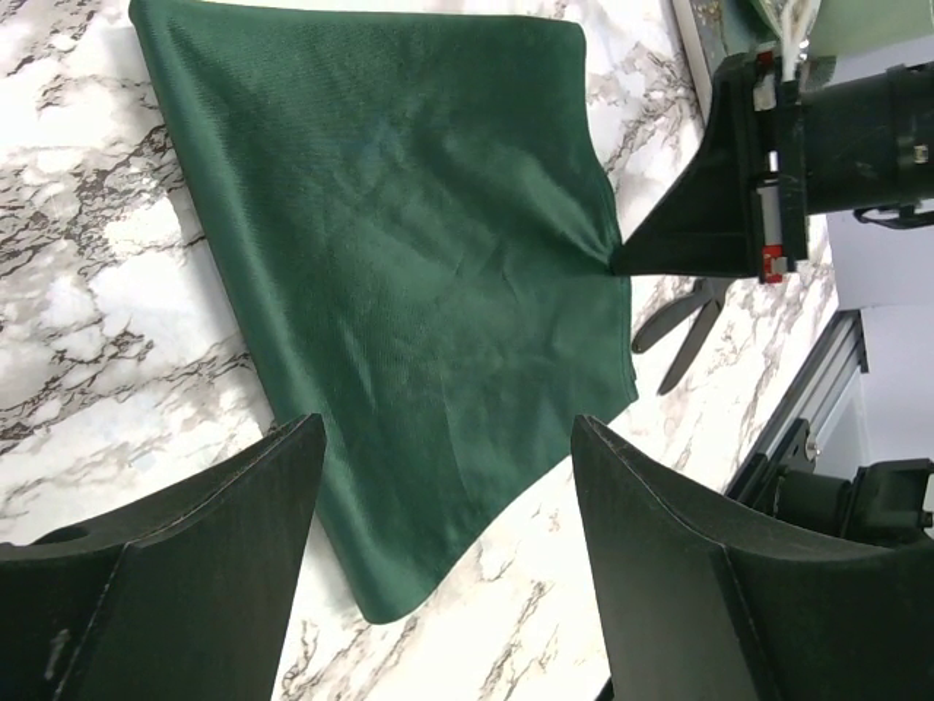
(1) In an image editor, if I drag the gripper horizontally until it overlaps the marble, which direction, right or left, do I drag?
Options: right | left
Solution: left
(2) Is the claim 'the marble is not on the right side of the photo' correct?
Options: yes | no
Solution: yes
